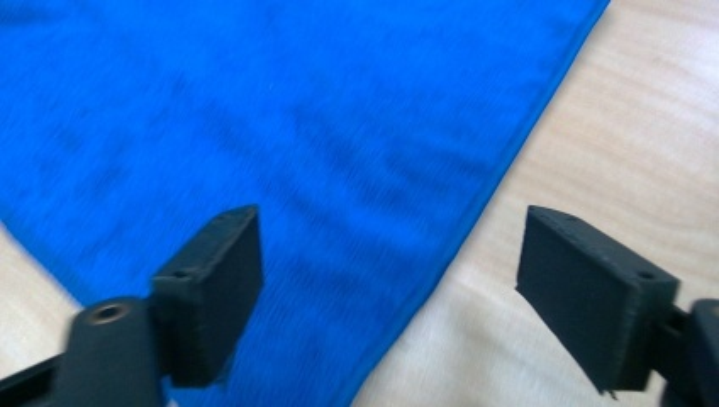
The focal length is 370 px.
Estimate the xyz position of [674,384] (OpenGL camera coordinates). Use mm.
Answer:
(52, -30, -61)

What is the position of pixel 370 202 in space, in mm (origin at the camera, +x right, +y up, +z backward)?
(5, 0, -152)

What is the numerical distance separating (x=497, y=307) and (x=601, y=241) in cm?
6.3

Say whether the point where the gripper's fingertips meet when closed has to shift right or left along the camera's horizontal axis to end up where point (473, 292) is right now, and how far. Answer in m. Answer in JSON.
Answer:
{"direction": "right", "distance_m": 0.033}

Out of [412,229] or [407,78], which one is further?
[407,78]

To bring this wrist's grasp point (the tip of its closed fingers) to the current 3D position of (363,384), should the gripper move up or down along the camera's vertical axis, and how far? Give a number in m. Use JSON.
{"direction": "down", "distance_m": 0.053}

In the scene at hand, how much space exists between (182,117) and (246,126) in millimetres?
33

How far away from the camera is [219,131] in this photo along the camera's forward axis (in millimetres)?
172

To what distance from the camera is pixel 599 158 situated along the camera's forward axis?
0.524ft

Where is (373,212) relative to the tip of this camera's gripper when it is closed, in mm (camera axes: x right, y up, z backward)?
(-3, 3, -38)

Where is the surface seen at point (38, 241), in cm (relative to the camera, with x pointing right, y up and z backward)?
(-12.9, -1.5, -14.7)

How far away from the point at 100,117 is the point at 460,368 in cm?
19.5

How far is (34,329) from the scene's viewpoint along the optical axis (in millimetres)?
131

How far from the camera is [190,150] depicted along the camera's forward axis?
0.168m

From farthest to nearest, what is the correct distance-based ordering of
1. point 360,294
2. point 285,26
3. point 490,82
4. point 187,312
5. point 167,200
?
point 285,26
point 490,82
point 167,200
point 360,294
point 187,312

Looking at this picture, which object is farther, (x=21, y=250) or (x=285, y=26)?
(x=285, y=26)

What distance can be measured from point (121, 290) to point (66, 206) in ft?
0.165

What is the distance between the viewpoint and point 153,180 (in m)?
0.160

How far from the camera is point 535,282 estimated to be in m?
0.089

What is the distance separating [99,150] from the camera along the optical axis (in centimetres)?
16.9

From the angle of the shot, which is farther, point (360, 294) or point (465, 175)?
point (465, 175)

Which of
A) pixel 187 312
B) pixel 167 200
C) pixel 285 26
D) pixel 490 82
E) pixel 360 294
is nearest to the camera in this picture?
pixel 187 312

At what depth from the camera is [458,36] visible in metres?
0.195

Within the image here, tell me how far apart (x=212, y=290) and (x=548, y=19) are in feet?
0.722

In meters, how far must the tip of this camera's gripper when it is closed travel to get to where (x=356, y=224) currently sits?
0.037

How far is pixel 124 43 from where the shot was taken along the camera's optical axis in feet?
0.666

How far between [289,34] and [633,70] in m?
0.179
